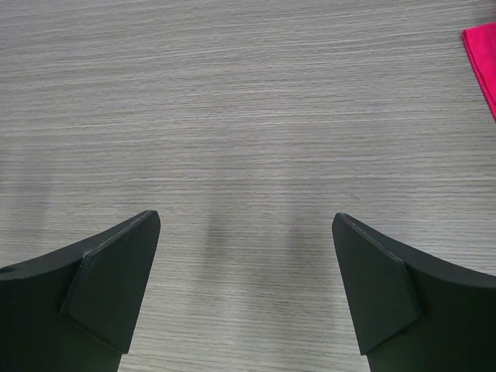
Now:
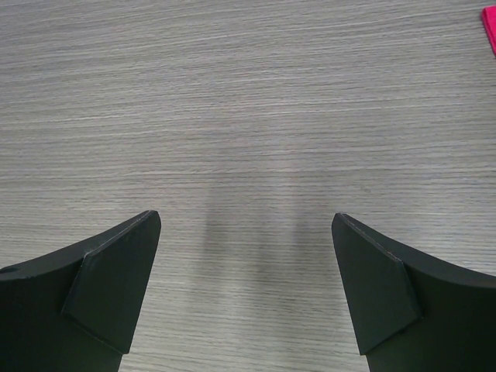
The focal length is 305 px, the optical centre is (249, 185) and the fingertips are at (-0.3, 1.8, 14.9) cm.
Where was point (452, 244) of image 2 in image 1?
[436, 249]
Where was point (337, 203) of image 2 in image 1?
[328, 210]
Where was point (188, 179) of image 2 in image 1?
[186, 185]
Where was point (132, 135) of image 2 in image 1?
[132, 143]
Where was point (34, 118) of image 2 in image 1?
[36, 125]
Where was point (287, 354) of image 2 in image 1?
[279, 355]
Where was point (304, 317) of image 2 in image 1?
[296, 319]
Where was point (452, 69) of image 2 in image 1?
[435, 85]
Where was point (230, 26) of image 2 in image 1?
[228, 41]
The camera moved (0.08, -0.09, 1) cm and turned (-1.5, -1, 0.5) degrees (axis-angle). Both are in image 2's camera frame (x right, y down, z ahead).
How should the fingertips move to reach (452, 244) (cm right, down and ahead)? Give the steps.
Match in image 1: (436, 249)
Lens distortion: small
Corrected for the turn = (436, 249) rotated by (1.5, 1, -0.5) degrees = (443, 240)
Parallax in x = 443 - 452 = -9 px, too small to triangulate
Depth ~ 19.1 cm
Right of the camera ~ 12.9 cm
Down from the camera ~ 3.7 cm
Offset = (right, down, depth) - fingertips = (12.9, 3.7, 19.1) - (-0.3, 1.8, 14.9) = (13.2, 1.9, 4.2) cm
Would the fingertips close on that exact spot? no
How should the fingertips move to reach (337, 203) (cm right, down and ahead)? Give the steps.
Match in image 1: (328, 210)
Lens distortion: small
Corrected for the turn = (328, 210) rotated by (1.5, 1, -0.5) degrees = (334, 201)
Parallax in x = 334 - 337 = -3 px, too small to triangulate
Depth ~ 21.0 cm
Right of the camera = (x - centre x) * depth / focal length = (337 - 249) * 21.0 / 305 = 6.1 cm
Down from the camera = (y - centre y) * depth / focal length = (203 - 185) * 21.0 / 305 = 1.2 cm
Offset = (right, down, depth) - fingertips = (6.1, 1.2, 21.0) - (-0.3, 1.8, 14.9) = (6.4, -0.6, 6.1) cm
Would the fingertips close on that exact spot? no
